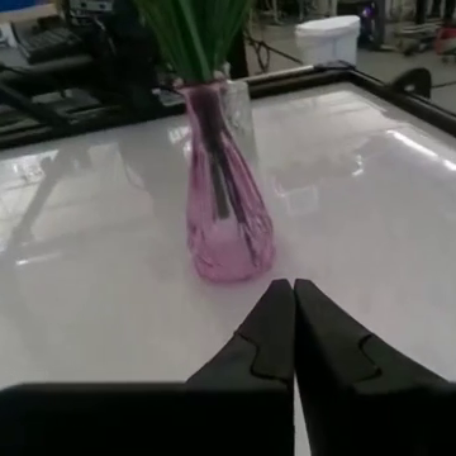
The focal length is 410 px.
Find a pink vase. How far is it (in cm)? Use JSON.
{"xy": [229, 227], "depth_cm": 30.2}
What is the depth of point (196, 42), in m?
0.242
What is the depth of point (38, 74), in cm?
65.9
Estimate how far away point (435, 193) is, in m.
0.391
